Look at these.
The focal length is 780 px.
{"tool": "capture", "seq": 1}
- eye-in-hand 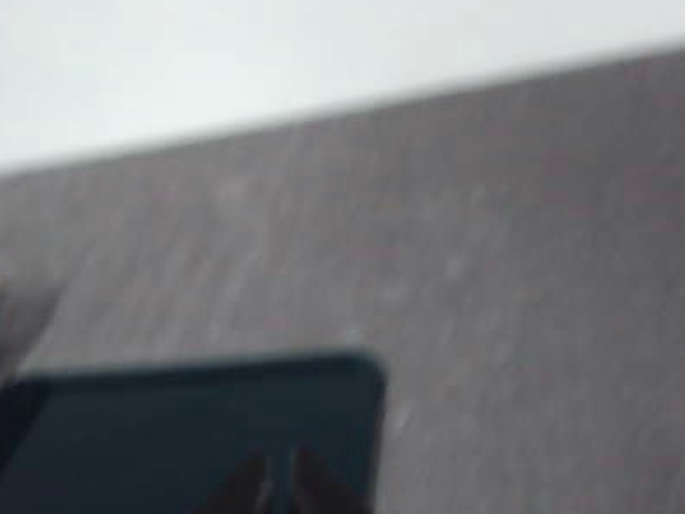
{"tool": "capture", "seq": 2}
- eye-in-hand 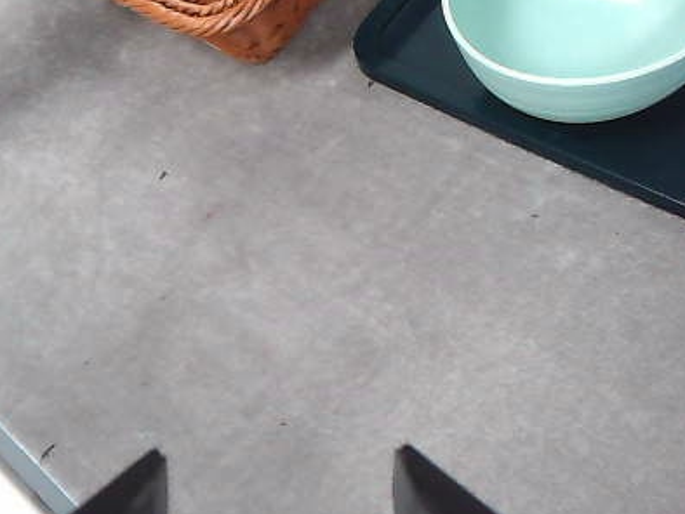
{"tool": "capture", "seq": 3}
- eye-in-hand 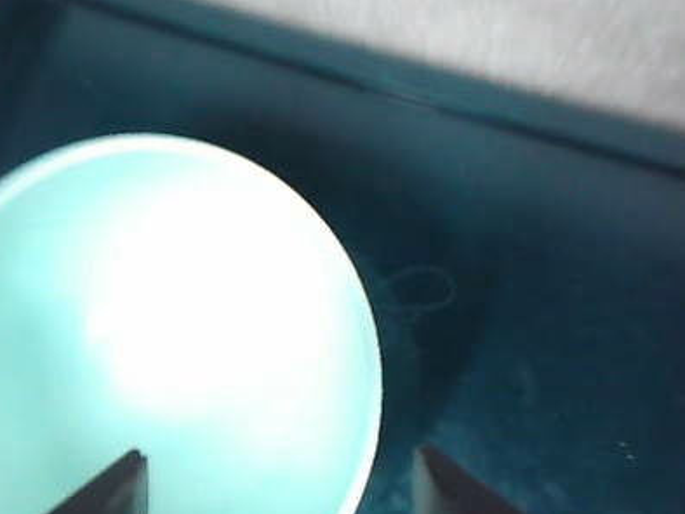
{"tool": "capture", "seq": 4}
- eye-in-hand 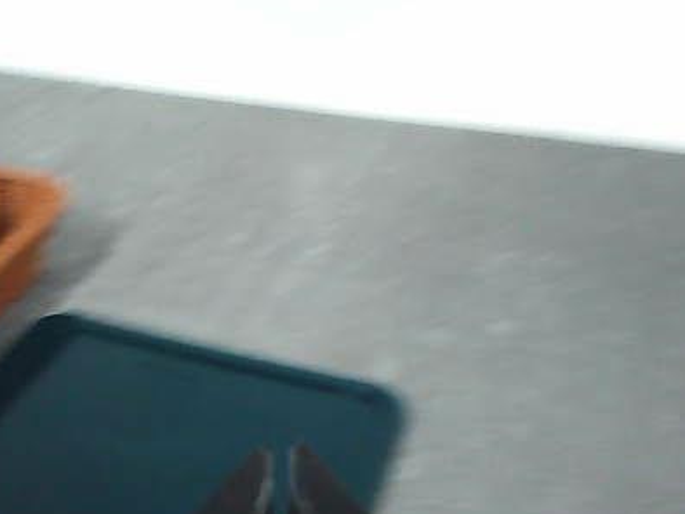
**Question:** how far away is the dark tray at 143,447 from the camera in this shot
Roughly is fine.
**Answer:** 18 in

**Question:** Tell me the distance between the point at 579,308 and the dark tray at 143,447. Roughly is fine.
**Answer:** 12 in

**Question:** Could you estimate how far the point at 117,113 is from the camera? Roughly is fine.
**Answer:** 31 in

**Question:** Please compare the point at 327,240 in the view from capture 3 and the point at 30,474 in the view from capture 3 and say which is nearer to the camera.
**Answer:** the point at 327,240 in the view from capture 3

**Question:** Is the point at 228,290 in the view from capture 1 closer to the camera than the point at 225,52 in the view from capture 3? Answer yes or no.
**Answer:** no

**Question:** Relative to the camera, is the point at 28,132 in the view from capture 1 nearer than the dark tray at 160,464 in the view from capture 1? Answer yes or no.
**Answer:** no

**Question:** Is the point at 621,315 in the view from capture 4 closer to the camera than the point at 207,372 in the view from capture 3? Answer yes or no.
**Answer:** no

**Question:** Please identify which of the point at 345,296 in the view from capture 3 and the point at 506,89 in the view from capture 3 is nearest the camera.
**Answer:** the point at 345,296 in the view from capture 3

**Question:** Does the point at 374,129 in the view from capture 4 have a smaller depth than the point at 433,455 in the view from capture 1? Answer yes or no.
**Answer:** no

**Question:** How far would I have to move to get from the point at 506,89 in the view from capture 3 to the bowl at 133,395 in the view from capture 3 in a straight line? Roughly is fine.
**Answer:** 6 in

